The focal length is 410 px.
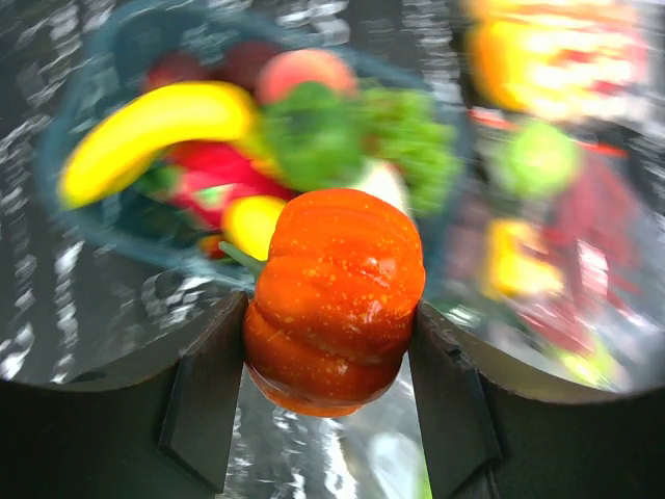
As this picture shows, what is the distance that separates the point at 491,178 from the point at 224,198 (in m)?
0.293

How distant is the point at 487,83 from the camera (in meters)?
0.495

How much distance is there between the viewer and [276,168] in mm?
321

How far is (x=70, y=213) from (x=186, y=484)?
0.314 m

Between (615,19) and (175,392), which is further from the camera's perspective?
(615,19)

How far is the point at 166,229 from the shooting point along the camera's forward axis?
16.56 inches

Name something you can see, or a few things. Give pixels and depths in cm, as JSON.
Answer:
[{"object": "banana", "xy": [147, 129], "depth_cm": 28.8}, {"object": "orange", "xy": [338, 296], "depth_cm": 11.6}]

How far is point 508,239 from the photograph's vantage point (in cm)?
42.4

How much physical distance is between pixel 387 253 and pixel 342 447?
35.2cm

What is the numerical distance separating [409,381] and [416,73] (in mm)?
371

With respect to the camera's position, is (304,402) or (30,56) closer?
(304,402)

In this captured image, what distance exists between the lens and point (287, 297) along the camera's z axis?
118 millimetres

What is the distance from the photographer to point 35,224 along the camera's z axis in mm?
399

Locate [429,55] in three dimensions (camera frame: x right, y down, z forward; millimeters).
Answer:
(122, -252, 513)

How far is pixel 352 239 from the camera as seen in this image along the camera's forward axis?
12.4 centimetres

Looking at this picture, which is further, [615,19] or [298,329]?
[615,19]

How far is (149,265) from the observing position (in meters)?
0.411

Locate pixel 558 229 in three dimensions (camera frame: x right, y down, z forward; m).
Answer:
(0.228, -0.024, 0.408)
